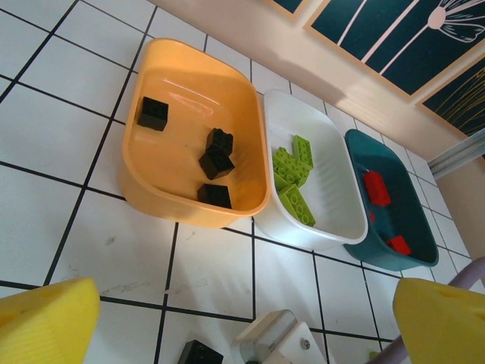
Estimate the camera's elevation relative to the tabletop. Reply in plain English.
It's 28.7 cm up.
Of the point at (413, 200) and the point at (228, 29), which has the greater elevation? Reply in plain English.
The point at (413, 200) is higher.
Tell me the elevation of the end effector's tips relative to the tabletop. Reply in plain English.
The drop is 20.6 cm.
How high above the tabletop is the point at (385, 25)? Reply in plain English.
It's 18.6 cm up.
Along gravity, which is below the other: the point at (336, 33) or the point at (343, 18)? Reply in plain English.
The point at (336, 33) is lower.
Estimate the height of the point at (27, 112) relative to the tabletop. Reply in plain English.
Its height is 0.0 cm.
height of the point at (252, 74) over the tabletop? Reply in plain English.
It's 0.0 cm up.
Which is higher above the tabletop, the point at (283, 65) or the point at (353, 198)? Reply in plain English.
The point at (353, 198) is higher.
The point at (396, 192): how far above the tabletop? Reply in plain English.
Its height is 3.7 cm.
